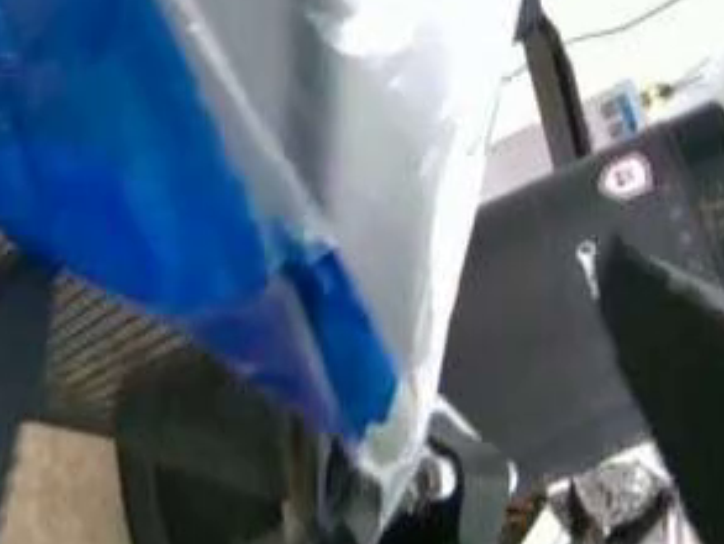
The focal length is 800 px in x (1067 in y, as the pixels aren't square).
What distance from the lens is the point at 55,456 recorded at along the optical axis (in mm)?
696

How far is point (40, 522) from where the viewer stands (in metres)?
0.646

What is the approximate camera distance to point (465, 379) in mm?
721

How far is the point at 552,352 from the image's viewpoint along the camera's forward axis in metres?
0.727

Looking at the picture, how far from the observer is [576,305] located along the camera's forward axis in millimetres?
737

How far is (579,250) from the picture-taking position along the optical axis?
751mm
